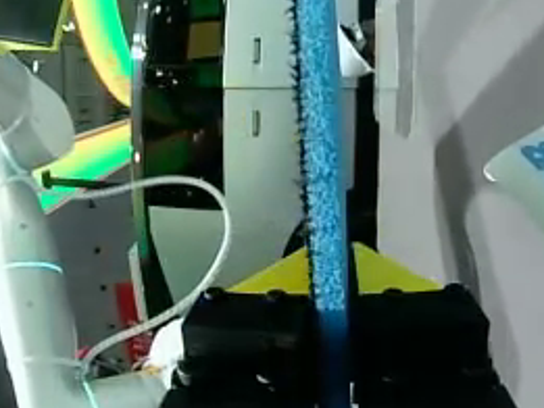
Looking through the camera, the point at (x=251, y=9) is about 242cm away.
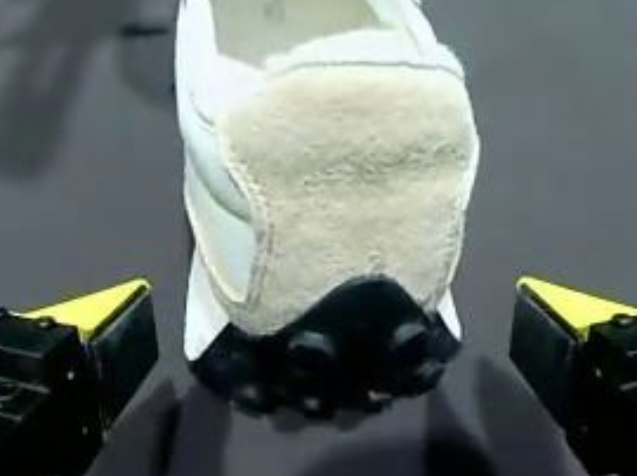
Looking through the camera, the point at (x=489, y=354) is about 17cm away.
